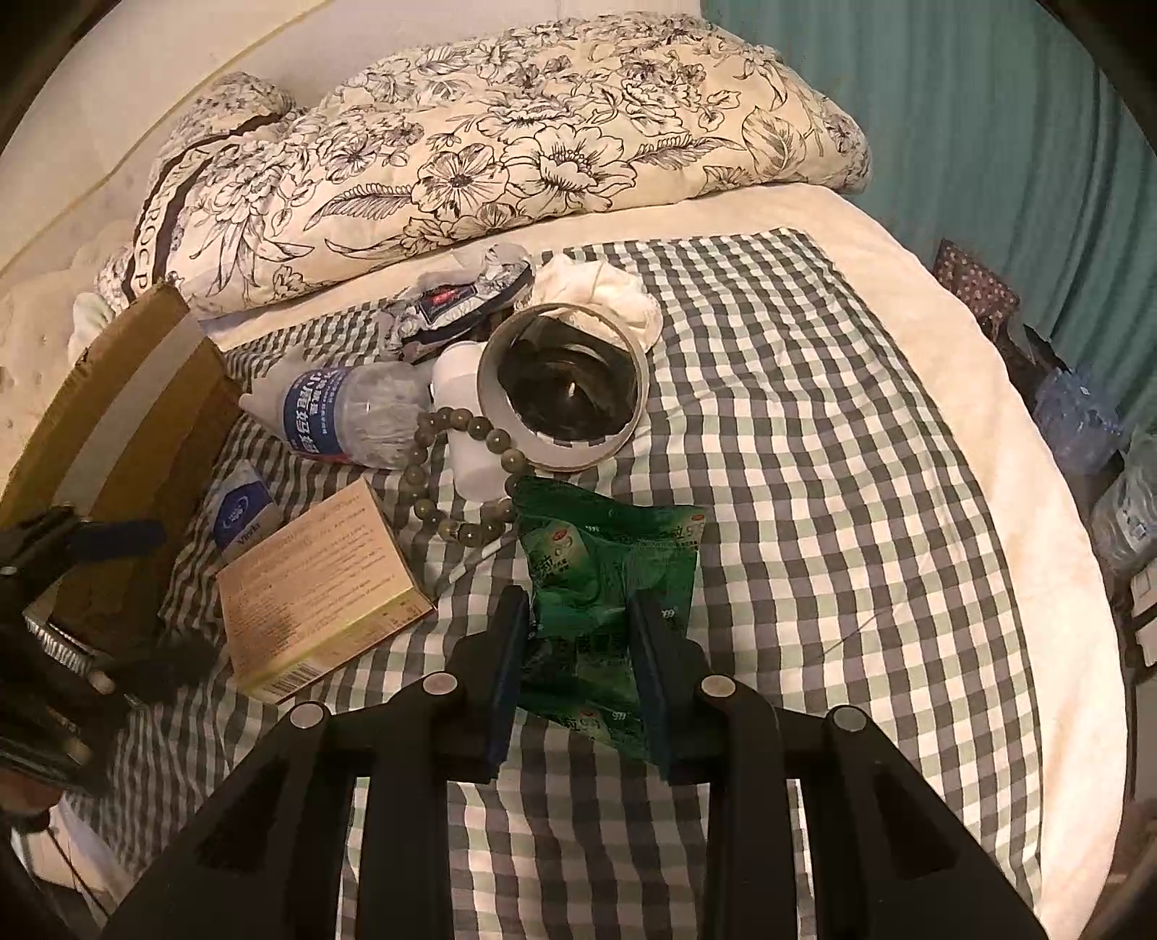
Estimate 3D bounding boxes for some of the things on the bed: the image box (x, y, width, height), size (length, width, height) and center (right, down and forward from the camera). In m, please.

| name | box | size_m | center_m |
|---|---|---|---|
| roll of tape | [477, 302, 172, 170] | [0.079, 0.076, 0.031] | [-0.005, -0.039, 0.236] |

